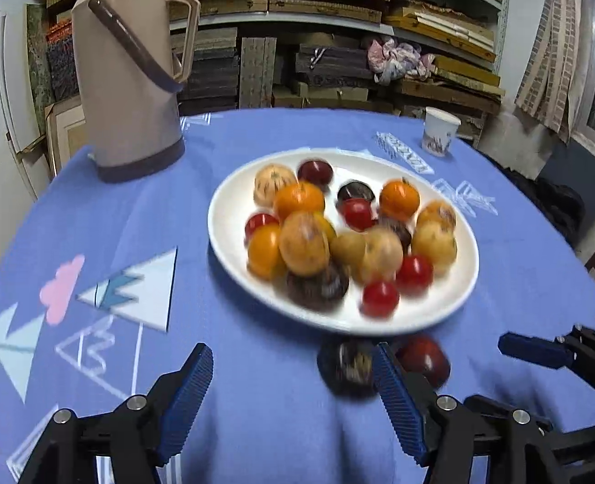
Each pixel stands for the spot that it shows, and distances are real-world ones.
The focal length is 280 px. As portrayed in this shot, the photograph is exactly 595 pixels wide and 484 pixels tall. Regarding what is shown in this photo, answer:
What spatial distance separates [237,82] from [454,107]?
1.153 metres

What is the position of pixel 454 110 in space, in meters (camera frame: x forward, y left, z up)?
(1.273, -0.879, 0.770)

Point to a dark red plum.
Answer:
(426,359)

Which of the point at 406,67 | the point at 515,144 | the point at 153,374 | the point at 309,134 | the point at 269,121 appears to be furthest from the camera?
the point at 515,144

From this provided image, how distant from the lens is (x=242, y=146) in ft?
1.437

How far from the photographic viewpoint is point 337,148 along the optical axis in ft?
1.477

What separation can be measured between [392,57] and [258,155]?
115.2 cm

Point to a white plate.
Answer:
[451,302]

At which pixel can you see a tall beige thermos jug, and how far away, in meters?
[129, 79], 0.273 meters

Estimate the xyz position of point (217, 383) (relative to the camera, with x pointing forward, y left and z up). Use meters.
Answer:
(0.162, 0.053, -0.092)

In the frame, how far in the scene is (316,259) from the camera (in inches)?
6.93

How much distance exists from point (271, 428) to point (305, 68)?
139.8 centimetres

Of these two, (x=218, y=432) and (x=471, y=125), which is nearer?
(x=218, y=432)

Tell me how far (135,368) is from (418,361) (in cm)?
19.4

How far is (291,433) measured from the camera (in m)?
0.141

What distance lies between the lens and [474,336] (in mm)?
197

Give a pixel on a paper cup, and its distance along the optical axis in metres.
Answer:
(440, 132), 0.453 metres

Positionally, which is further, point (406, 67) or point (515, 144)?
point (515, 144)

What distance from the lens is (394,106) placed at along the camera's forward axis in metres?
1.305

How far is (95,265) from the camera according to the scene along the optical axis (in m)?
0.232

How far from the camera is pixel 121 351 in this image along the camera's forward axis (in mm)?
169

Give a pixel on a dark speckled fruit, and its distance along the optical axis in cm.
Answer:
[344, 368], 15.6 cm
